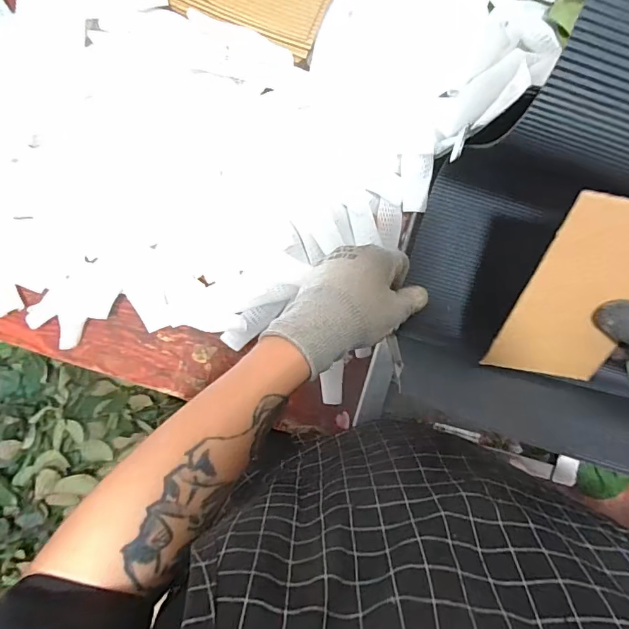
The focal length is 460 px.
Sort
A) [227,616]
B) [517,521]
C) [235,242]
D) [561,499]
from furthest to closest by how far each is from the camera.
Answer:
[235,242], [561,499], [517,521], [227,616]

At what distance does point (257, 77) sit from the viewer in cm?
35.4

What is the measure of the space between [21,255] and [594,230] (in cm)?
46.6

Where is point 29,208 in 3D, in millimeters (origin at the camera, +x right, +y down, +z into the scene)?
(-247, -96, 424)

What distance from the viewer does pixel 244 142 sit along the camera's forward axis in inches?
15.25

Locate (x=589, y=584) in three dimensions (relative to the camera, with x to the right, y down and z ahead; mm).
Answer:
(119, 116, 199)

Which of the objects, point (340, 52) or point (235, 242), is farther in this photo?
point (235, 242)

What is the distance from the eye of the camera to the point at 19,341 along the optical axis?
18.68 inches

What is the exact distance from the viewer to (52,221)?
42.6cm

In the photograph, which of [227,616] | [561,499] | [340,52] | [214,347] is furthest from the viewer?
[214,347]

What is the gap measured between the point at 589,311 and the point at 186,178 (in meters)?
0.335

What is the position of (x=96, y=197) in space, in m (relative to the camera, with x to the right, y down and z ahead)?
(-0.189, -0.105, 0.419)

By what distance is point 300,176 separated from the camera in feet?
1.294

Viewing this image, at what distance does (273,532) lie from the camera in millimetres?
232

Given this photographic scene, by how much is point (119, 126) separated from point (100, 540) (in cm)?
30.8

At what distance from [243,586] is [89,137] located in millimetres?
370

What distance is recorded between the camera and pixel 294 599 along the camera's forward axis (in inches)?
7.37

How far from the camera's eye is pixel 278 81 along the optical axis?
35.6 cm

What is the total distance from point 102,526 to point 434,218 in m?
0.304

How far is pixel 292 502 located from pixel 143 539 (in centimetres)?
8.7

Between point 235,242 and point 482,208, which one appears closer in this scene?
point 482,208

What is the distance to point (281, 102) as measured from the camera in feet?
1.197

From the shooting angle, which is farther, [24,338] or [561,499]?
[24,338]
